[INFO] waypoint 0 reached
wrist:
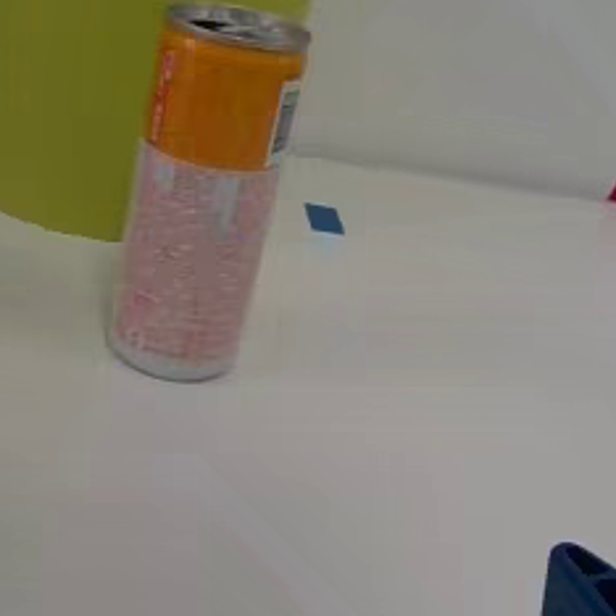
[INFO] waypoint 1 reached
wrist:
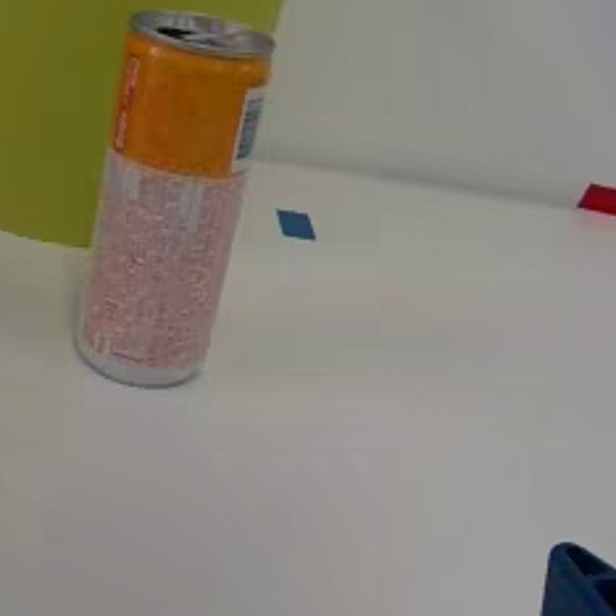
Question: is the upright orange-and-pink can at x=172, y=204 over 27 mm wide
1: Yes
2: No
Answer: 1

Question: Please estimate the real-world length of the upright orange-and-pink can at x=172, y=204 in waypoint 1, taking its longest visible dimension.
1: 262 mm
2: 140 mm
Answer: 2

